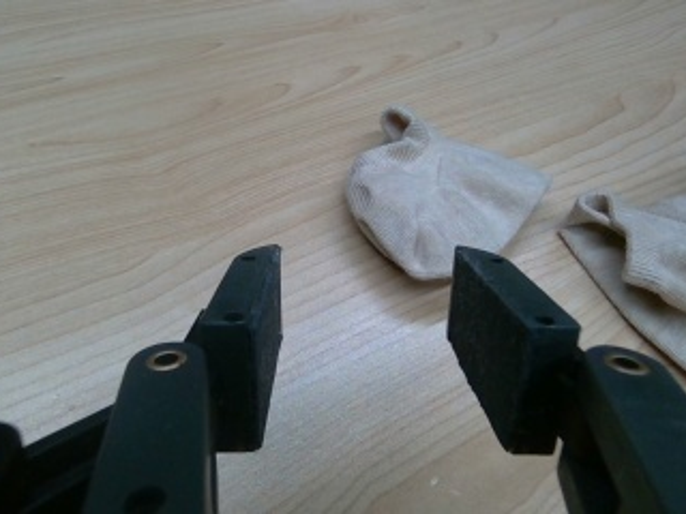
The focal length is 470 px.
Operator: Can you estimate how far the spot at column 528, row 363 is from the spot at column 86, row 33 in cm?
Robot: roughly 34 cm
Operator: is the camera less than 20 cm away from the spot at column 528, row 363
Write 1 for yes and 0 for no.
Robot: 1
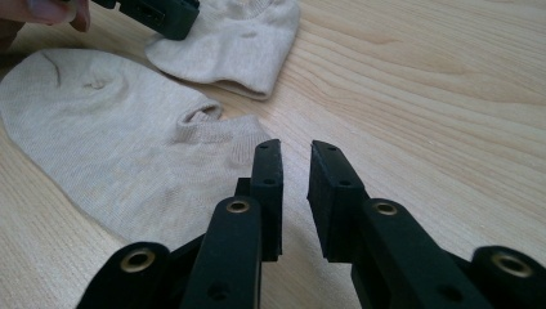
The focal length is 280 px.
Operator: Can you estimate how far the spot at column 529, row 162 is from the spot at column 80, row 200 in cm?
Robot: roughly 22 cm
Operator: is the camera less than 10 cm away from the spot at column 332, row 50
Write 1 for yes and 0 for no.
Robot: 0
